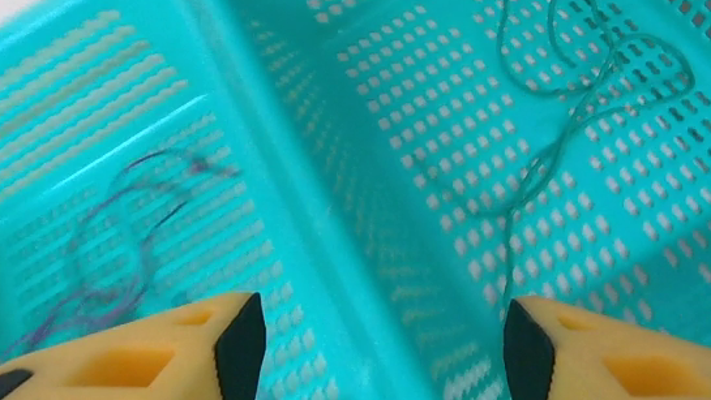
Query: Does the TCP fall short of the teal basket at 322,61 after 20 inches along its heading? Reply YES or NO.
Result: NO
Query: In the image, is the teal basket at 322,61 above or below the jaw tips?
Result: above
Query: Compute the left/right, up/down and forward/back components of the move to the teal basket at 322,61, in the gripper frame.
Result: left: 1.6 inches / down: 1.6 inches / forward: 10.5 inches
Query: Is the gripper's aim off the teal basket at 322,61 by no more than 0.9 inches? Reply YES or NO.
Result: NO
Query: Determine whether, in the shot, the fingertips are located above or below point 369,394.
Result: above
